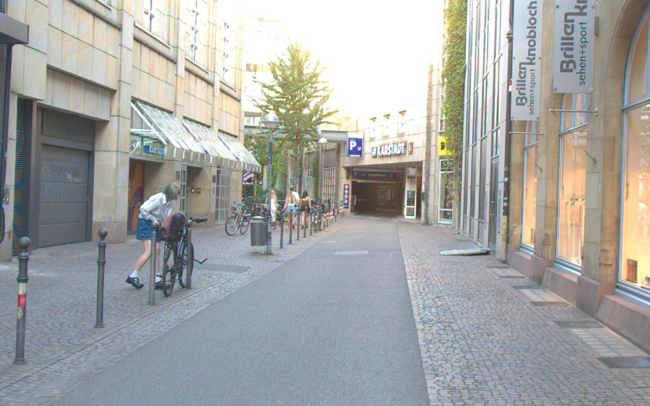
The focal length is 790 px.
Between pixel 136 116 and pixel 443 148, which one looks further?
pixel 443 148

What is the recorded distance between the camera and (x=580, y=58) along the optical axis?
10.2 m

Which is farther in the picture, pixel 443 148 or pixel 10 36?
pixel 443 148

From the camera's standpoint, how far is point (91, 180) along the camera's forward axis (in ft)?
68.5

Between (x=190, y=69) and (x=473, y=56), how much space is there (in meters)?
9.98

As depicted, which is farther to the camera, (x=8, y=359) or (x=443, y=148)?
(x=443, y=148)

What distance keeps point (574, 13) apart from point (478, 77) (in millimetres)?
16124

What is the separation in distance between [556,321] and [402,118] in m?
36.5

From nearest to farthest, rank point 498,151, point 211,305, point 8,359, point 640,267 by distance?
point 8,359, point 640,267, point 211,305, point 498,151

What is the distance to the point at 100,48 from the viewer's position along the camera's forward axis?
19385 mm

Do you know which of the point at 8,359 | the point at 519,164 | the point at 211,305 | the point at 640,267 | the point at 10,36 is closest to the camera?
the point at 8,359

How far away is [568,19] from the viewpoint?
10249 mm

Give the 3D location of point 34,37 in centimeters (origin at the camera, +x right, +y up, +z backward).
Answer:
(-584, 318, -1575)

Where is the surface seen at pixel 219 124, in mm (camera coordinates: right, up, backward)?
(-4324, 3088, -32219)

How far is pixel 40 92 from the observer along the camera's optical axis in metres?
16.1

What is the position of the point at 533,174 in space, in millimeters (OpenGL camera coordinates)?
(4627, 597, -17509)

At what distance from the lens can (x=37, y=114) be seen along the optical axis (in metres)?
16.4

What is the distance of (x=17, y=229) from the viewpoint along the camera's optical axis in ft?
52.3

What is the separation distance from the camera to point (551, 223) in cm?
1366

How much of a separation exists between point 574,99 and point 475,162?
1441 centimetres

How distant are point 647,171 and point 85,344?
6.87m

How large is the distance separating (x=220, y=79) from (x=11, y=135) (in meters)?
17.4

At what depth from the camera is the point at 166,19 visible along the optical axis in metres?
25.4
